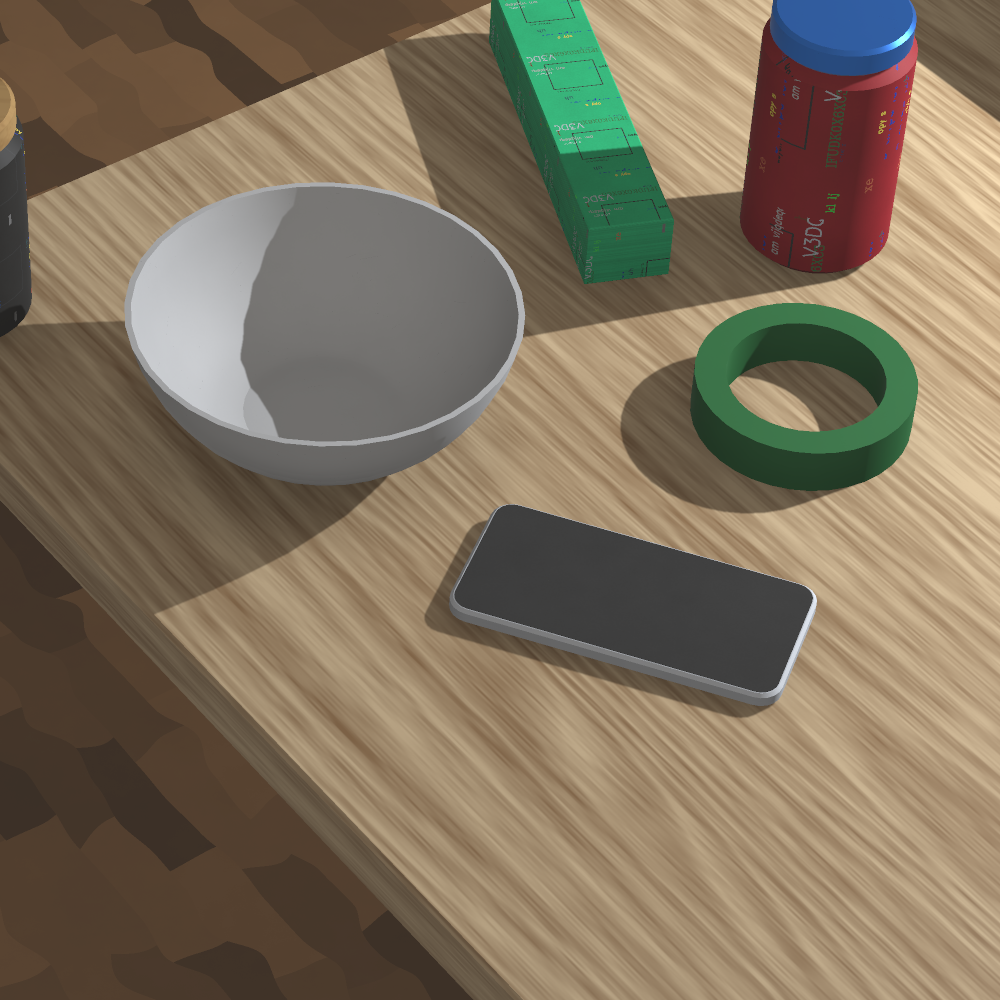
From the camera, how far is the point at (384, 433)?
about 5.5 feet
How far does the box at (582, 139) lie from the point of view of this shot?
about 5.9 feet
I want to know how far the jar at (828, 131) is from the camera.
about 5.7 feet
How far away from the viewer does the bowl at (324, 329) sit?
about 5.7 feet
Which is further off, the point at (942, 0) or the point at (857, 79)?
the point at (942, 0)
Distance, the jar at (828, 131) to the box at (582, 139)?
about 0.5 feet
